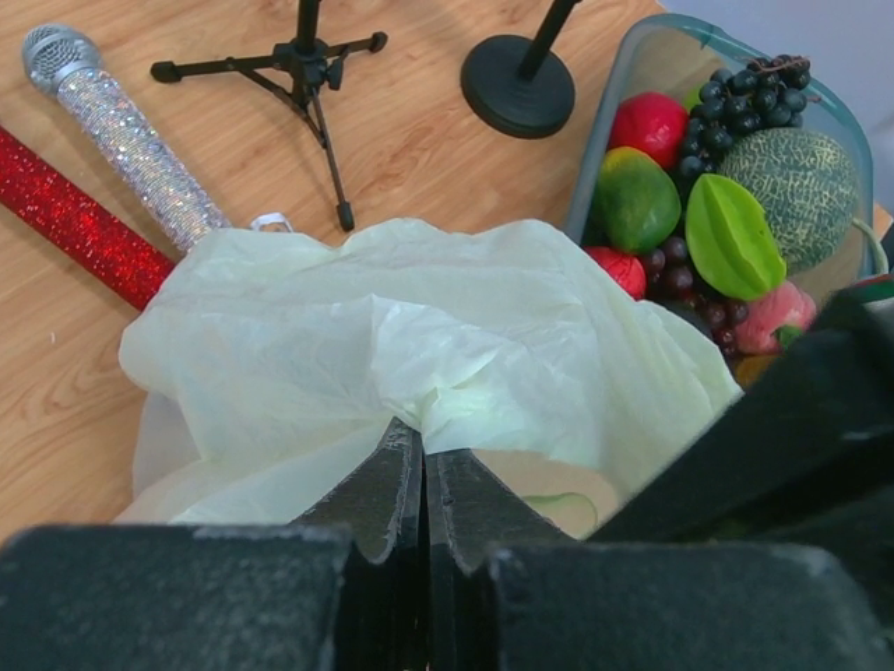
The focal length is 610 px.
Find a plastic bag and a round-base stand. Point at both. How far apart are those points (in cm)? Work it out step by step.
Plastic bag: at (309, 380), depth ≈ 17.2 cm
Round-base stand: at (524, 105), depth ≈ 53.9 cm
Difference across the image ≈ 25.1 cm
Depth difference = 53.9 - 17.2 = 36.7 cm
Distance = √(difference across the image² + depth difference²) = √(25.1² + 36.7²) = 44.5 cm
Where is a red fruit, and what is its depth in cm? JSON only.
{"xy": [651, 119], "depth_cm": 50.0}
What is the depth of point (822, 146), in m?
0.455
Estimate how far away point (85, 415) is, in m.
0.379
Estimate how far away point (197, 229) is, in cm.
40.0
